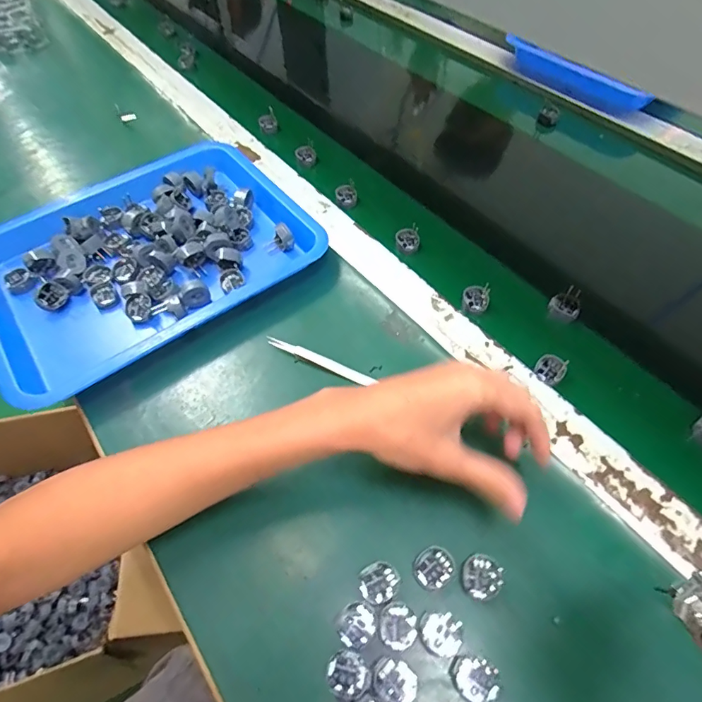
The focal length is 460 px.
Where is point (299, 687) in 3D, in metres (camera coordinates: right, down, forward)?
(-0.034, 0.221, 0.305)

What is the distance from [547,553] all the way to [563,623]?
4.4cm

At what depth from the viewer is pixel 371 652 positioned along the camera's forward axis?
0.979 feet

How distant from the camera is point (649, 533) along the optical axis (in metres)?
0.341

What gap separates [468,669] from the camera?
294 mm

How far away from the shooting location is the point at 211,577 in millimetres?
329

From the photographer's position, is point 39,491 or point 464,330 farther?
point 464,330

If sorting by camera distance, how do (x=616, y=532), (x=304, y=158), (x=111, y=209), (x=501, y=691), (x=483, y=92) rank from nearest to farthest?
(x=501, y=691), (x=616, y=532), (x=111, y=209), (x=304, y=158), (x=483, y=92)

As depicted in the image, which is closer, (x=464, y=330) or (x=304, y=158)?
(x=464, y=330)

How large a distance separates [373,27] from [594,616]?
1366 millimetres

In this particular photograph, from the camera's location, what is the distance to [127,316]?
0.463 meters

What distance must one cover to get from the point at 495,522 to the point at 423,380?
13.0cm

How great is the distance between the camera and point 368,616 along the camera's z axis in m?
0.310

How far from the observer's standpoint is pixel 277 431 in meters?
0.306

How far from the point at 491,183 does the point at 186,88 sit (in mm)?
915

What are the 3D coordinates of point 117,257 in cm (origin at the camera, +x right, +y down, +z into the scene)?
(-25.9, -10.4, 51.4)

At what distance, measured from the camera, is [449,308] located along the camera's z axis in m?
0.468

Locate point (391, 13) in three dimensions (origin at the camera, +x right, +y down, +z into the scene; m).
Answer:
(0.078, -0.649, 0.891)

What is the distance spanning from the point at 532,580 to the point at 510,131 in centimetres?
123.3

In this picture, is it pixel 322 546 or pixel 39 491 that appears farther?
pixel 322 546

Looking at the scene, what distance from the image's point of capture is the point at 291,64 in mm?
1290

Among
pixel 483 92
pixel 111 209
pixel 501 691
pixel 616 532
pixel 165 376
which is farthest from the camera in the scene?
pixel 483 92

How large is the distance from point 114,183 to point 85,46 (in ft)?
1.651
